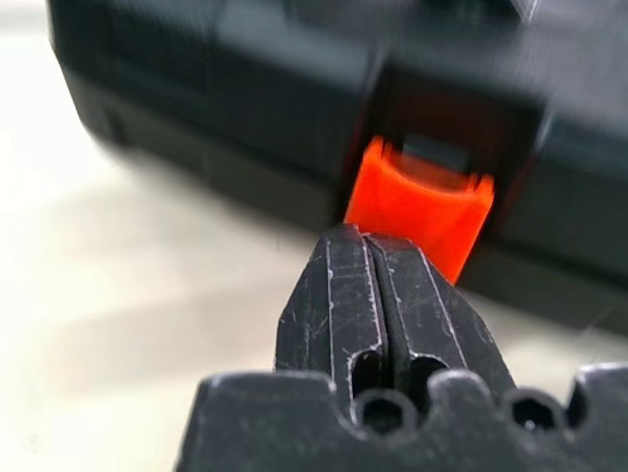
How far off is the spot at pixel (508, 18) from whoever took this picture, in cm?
12.2 cm
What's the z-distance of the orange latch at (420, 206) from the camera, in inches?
4.0 in
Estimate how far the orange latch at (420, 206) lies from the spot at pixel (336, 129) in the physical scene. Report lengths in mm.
25 mm
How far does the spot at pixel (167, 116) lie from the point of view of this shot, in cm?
12.9 cm
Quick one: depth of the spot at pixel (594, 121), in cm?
9.5 cm
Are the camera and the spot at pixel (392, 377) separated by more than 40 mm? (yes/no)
Yes
